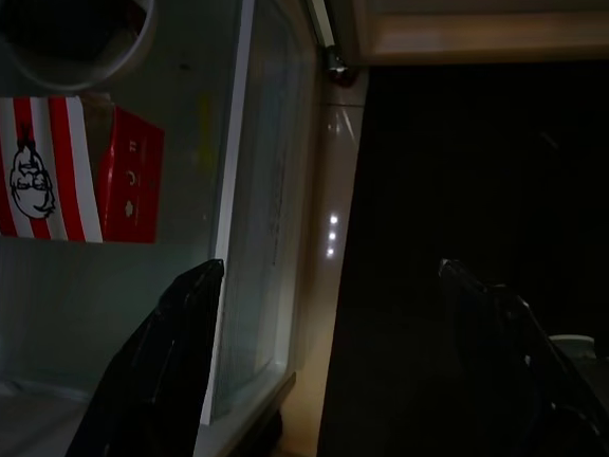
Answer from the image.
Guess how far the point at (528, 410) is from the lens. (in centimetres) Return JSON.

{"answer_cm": 7}

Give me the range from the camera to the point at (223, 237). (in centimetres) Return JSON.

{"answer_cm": 34}

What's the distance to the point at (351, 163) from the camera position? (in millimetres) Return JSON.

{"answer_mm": 624}

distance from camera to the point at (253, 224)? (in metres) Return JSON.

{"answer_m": 0.43}

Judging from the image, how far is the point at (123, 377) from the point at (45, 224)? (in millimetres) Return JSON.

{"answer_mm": 289}

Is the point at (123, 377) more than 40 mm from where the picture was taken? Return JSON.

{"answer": true}

